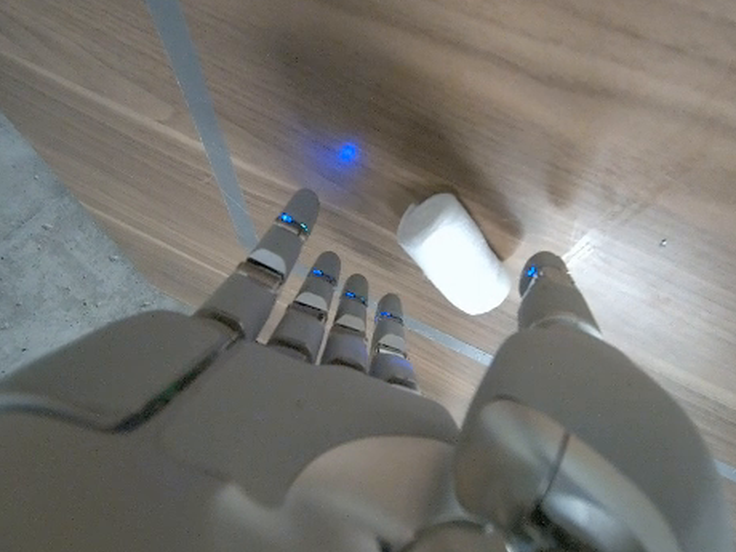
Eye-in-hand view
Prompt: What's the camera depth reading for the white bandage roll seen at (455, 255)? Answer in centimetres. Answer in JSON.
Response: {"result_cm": 15.8}

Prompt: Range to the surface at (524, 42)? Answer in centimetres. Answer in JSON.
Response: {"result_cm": 10.8}

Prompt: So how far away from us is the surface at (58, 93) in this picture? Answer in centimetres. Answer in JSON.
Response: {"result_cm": 26.9}

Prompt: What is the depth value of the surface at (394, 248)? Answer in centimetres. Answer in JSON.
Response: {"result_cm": 21.8}

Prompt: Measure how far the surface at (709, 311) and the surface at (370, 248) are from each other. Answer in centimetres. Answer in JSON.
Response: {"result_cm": 17.8}

